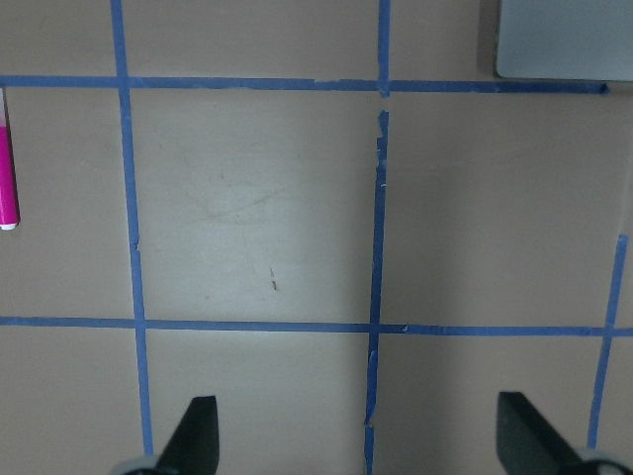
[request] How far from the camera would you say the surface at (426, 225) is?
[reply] Somewhere near 398 millimeters.
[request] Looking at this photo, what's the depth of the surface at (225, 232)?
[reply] Roughly 399 millimeters.
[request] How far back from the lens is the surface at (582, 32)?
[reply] Around 366 millimeters.
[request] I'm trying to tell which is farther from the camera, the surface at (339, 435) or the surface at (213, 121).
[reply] The surface at (339, 435).
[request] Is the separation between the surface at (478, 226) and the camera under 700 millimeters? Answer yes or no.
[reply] yes
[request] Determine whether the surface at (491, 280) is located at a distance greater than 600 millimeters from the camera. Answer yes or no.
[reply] no
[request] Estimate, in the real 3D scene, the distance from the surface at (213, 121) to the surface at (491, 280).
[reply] Looks like 278 millimeters.
